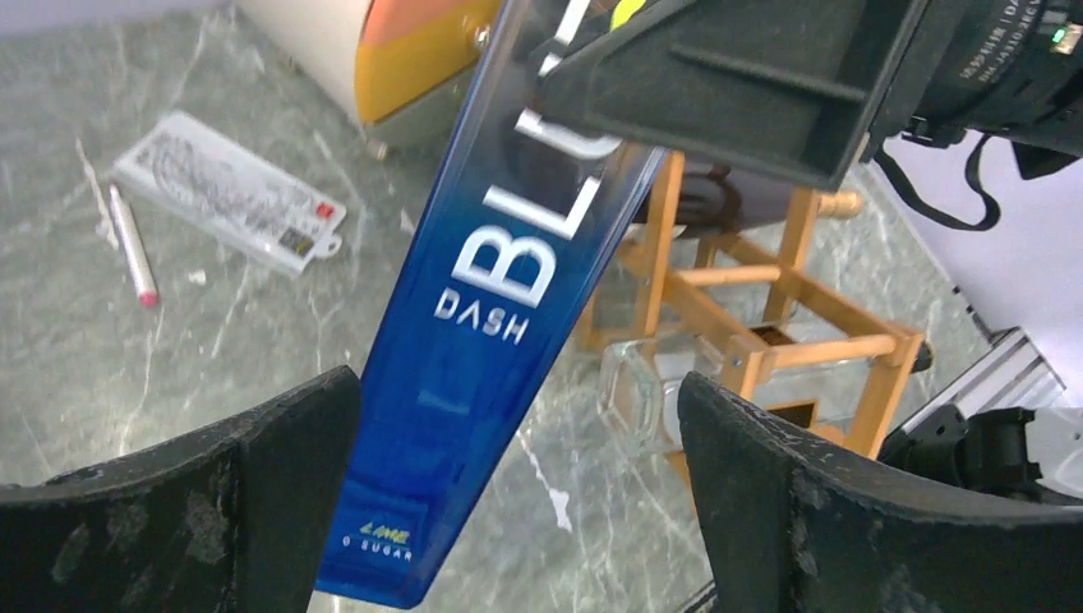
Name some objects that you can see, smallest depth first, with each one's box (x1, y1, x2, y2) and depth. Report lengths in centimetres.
1. wooden rack: [579, 153, 923, 457]; 29.1 cm
2. clear glass jar: [599, 333, 724, 455]; 35.1 cm
3. white and yellow container: [238, 0, 501, 147]; 40.5 cm
4. white marker: [109, 183, 158, 306]; 43.6 cm

